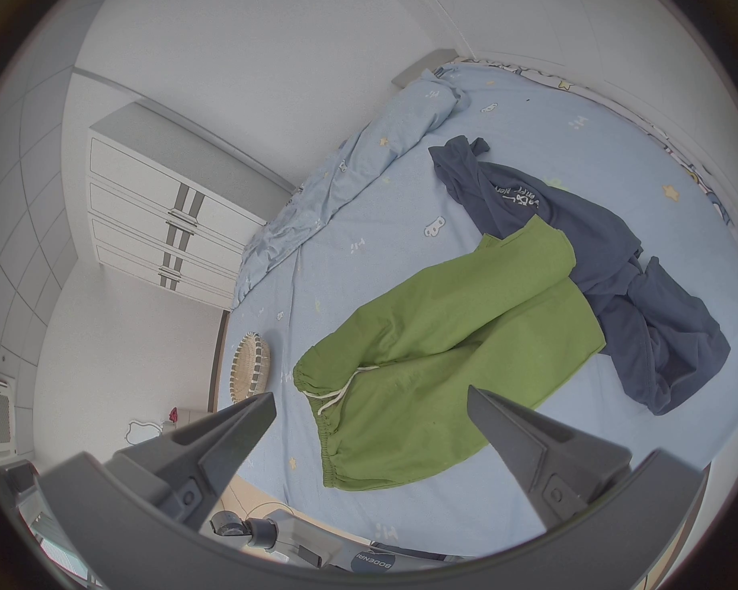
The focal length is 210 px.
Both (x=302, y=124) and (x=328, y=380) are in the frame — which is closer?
(x=328, y=380)

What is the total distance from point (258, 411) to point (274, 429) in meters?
0.621

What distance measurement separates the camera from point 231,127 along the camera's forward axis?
42.12 inches

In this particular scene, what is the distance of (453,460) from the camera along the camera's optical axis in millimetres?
232

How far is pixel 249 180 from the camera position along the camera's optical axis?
4.304 ft

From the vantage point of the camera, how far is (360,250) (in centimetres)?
53.4

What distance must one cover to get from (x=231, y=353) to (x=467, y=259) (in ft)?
4.063

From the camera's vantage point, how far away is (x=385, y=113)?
60.2cm

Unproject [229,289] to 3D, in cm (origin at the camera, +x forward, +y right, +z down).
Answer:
(191.2, -144.9, -5.2)

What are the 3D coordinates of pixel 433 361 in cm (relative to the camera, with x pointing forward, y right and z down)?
(28.0, 9.2, 9.5)

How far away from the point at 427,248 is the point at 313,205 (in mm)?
543

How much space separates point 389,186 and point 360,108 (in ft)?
3.775

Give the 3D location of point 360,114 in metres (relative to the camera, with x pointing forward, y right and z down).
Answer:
(1.174, -0.056, -1.270)

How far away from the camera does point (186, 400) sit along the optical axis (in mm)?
2121

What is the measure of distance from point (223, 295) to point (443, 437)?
2.416m

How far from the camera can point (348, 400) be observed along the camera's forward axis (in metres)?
0.367

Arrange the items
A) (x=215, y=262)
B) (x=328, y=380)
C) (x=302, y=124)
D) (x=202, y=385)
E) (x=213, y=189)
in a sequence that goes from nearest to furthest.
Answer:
(x=328, y=380), (x=213, y=189), (x=302, y=124), (x=215, y=262), (x=202, y=385)

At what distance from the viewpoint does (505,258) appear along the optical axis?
0.705ft

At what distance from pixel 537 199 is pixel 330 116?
5.031 ft

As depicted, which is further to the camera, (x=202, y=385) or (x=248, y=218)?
(x=202, y=385)

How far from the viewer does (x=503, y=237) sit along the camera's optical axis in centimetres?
27.8

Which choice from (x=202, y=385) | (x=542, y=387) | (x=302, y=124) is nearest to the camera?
(x=542, y=387)

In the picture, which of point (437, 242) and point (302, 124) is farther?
point (302, 124)
